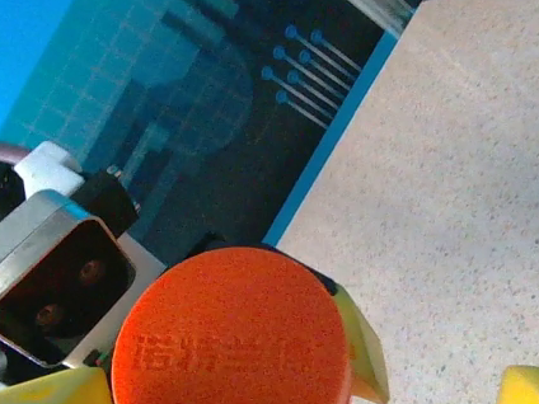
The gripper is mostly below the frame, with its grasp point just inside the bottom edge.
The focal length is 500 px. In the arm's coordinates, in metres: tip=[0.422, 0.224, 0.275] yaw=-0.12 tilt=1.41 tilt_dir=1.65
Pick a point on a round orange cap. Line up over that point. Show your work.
Round orange cap: pixel (231, 366)
Going straight down, the gripper lands at: (302, 391)
Error right in the image ≈ -0.009 m
Error up in the image ≈ 0.005 m
Image right, in the arm's axes = (cos(yaw), sin(yaw)) = (cos(-0.12), sin(-0.12)) = (0.993, -0.120)
Image up, in the arm's axes = (-sin(yaw), cos(yaw)) = (0.120, 0.993)
Move = error right × image right + error up × image up = -0.009 × (0.993, -0.120) + 0.005 × (0.120, 0.993) = (-0.008, 0.006) m
Target = tip + move = (0.422, 0.224) + (-0.008, 0.006) = (0.414, 0.230) m
Length of the move = √((-0.008)² + 0.006²) = 0.010 m
Lined up before moving (within 0.02 m)? 0.010 < 0.02, so yes
